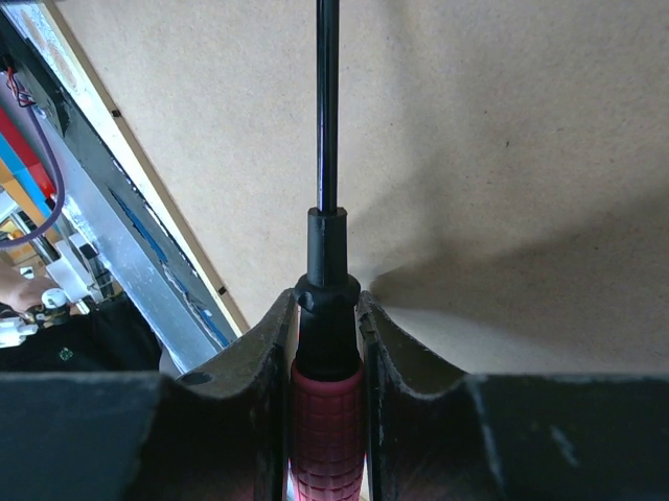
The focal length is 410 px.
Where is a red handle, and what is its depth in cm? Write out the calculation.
Location: (326, 428)
Endpoints: (291, 430), (363, 432)
Span in the image = √((363 − 291)² + (432 − 430)²) = 72 px
True span ≈ 1.9 cm
Distance = focal length × true span / span in the image = 410 × 1.9 / 72 = 10.8 cm
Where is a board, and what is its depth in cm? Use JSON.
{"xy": [502, 125], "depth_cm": 8.1}
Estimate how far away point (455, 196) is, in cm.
9.9
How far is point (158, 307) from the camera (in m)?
0.588
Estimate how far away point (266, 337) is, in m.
0.101
